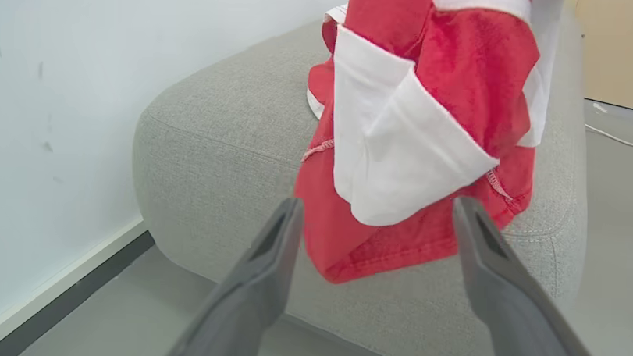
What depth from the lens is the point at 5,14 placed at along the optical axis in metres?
0.477

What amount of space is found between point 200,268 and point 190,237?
0.192 ft

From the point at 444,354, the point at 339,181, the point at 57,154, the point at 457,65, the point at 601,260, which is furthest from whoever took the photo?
the point at 601,260

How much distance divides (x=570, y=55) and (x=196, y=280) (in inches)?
31.20

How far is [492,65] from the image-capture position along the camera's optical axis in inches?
8.52

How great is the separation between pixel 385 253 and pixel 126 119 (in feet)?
1.702

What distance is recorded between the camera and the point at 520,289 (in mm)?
88

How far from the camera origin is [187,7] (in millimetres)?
681

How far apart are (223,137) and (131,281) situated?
39.4 centimetres

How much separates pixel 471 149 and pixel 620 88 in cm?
131.5

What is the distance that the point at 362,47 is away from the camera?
235mm

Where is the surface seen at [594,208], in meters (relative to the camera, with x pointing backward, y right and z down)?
(-0.784, 0.644, 0.070)

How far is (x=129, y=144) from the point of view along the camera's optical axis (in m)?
0.667

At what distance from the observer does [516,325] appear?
3.28 inches

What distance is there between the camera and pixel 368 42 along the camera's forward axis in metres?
0.234

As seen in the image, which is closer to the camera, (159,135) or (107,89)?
(159,135)

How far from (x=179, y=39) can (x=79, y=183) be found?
279 mm

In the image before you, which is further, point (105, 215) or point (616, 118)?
point (616, 118)

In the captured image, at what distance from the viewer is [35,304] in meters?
0.593

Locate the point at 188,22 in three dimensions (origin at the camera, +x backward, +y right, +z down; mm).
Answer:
(-692, -213, -264)

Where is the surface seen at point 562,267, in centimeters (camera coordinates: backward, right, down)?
(-32.5, 23.4, 8.5)

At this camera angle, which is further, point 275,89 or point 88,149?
point 88,149

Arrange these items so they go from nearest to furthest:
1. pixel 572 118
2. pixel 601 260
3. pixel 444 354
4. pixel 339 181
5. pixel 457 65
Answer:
pixel 457 65 < pixel 339 181 < pixel 444 354 < pixel 572 118 < pixel 601 260
